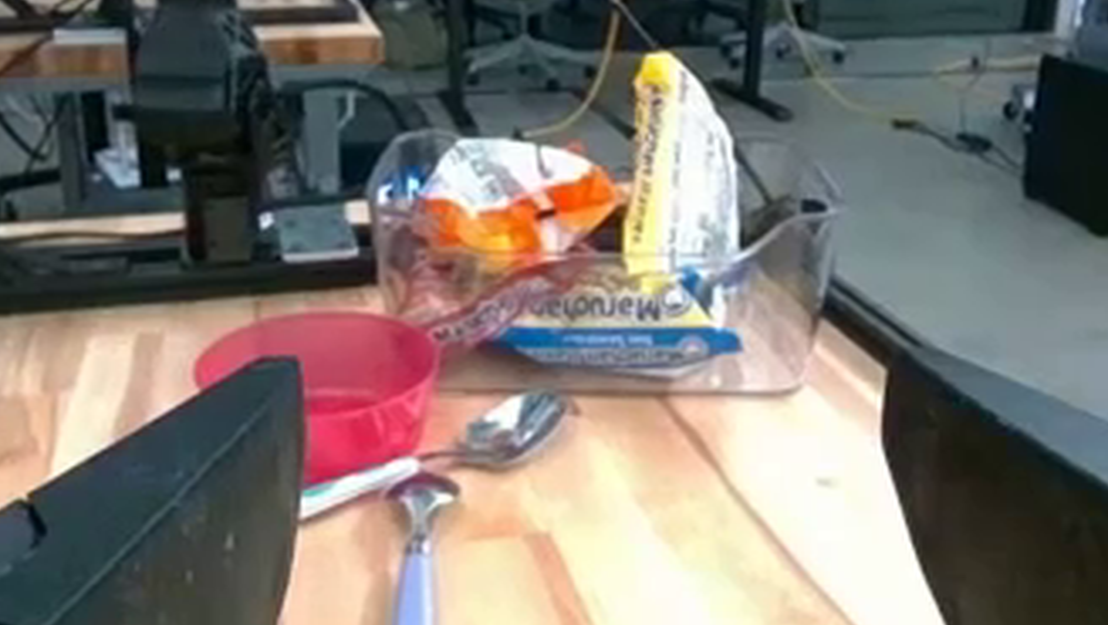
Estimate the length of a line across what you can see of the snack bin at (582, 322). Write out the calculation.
Actual size ≈ 24.9 cm
Edges: (378, 261), (827, 270)
Size in the image = √((827 - 378)² + (270 - 261)²) = 449 px
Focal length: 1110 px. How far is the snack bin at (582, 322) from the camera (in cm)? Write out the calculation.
Depth = focal length · actual size / size in the image = 1110 · 24.9 / 449 = 61.6 cm
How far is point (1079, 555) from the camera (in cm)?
7.6
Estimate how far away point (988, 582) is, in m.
0.088
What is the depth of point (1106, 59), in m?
3.319
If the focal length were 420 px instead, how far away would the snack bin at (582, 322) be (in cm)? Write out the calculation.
Depth = focal length · actual size / size in the image = 420 · 24.9 / 449 = 23.3 cm
